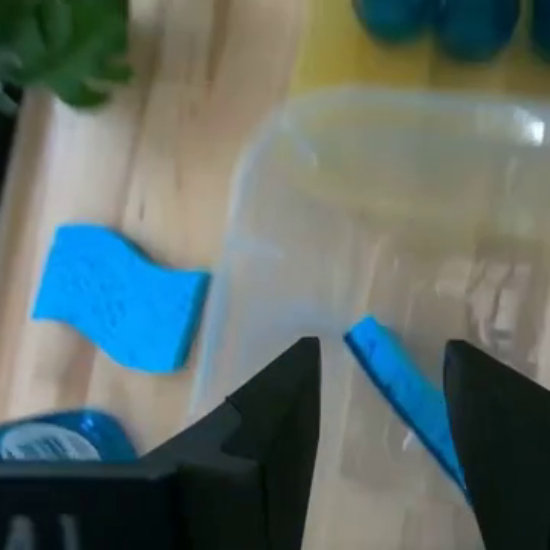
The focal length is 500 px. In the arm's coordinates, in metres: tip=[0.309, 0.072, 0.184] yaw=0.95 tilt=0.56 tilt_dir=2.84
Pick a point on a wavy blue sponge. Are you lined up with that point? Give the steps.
Wavy blue sponge: at (407, 401)
Going straight down, the gripper lands at: (419, 367)
Gap right in the image ~ -0.006 m
Gap up in the image ~ -0.014 m
Image right, in the arm's axes = (cos(yaw), sin(yaw)) = (cos(0.95), sin(0.95)) = (0.582, 0.813)
Image up, in the arm's axes = (-sin(yaw), cos(yaw)) = (-0.813, 0.582)
Move = gap right * image right + gap up * image up = -0.006 * (0.582, 0.813) + (-0.014) * (-0.813, 0.582) = (0.008, -0.013) m
New position = tip + move = (0.309, 0.072) + (0.008, -0.013) = (0.317, 0.059) m
Distance to move = sqrt(0.008**2 + (-0.013)**2) = 0.015 m
Lined up (within 0.02 m)? 0.015 < 0.02, so yes
